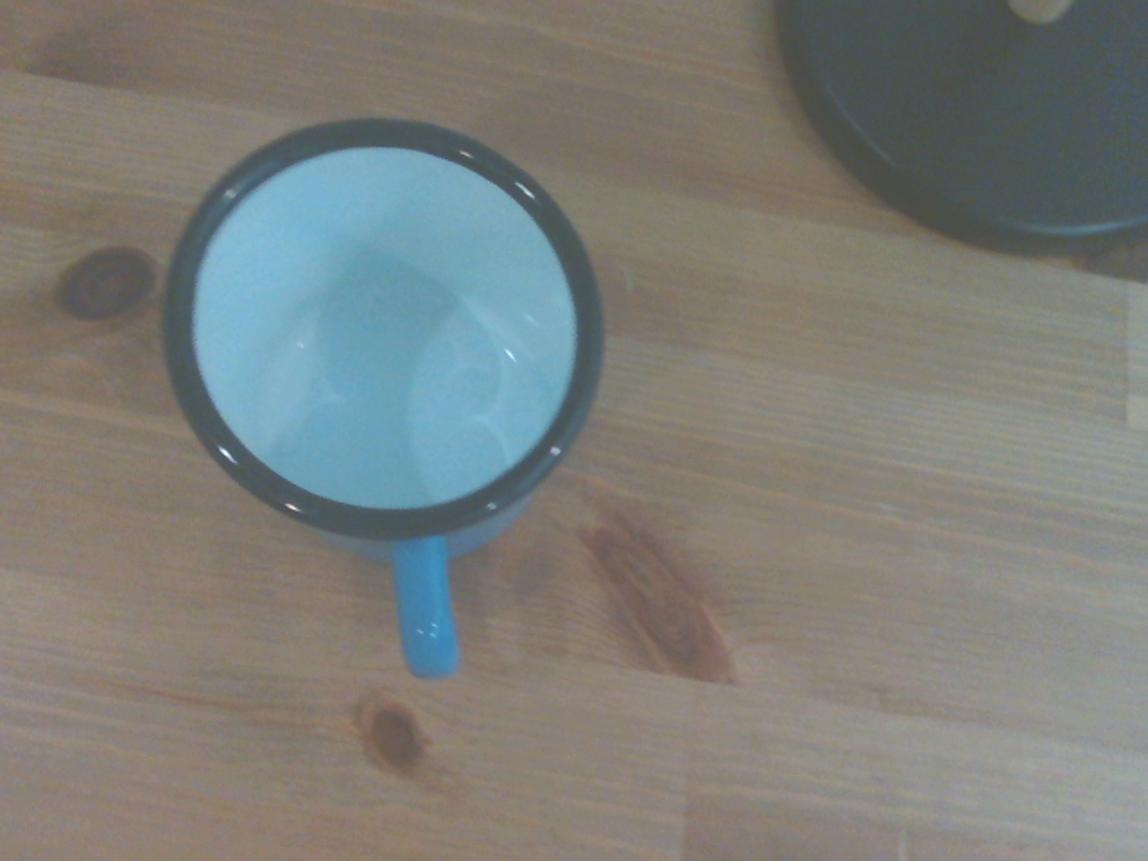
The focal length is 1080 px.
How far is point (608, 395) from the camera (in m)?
0.314
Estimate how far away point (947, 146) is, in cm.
32.4
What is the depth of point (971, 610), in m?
0.308
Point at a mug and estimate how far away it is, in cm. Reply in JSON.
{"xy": [384, 305], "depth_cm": 30.9}
